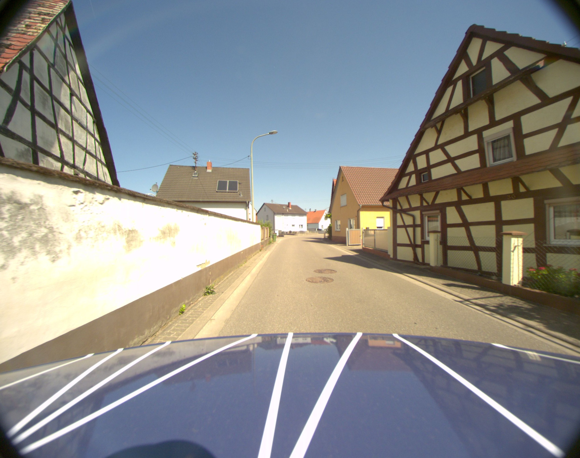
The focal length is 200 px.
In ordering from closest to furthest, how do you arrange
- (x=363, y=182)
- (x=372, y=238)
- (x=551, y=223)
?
(x=551, y=223) < (x=372, y=238) < (x=363, y=182)

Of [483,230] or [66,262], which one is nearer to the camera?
[66,262]

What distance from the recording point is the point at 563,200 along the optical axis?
4.66 meters

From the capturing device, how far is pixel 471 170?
6.25 meters

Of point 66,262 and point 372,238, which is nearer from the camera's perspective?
point 66,262

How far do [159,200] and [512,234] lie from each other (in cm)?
2366

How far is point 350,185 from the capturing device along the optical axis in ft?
64.9

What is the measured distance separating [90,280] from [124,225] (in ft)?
2.26

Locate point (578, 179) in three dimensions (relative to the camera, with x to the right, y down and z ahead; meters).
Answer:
(6.25, -1.12, 4.43)

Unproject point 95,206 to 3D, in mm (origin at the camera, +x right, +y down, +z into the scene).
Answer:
(-1934, -246, 2011)

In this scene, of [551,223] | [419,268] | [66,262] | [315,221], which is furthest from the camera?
[315,221]

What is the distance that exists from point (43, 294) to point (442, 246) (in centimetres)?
929

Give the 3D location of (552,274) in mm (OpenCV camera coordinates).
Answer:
(6212, 1026, 4834)

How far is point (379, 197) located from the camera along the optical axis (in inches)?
749

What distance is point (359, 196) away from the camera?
61.4 feet

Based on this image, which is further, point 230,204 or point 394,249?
point 230,204

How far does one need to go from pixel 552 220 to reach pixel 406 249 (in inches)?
164

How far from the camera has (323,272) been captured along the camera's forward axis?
26.1 feet

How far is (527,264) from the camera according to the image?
5.23 metres

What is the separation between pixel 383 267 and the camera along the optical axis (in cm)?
900

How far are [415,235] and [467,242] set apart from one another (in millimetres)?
1770

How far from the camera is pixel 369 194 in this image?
19098 millimetres

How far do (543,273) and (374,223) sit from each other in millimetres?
13515
